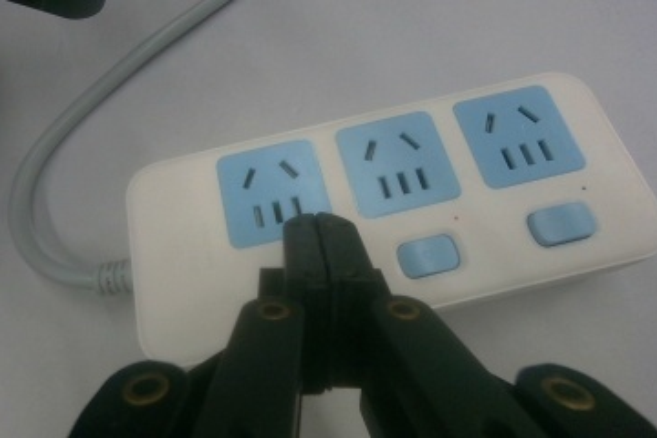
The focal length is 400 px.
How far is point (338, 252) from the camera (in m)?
0.084
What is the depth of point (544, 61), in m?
0.178
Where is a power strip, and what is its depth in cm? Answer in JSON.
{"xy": [484, 181], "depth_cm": 12.8}
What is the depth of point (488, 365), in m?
0.137
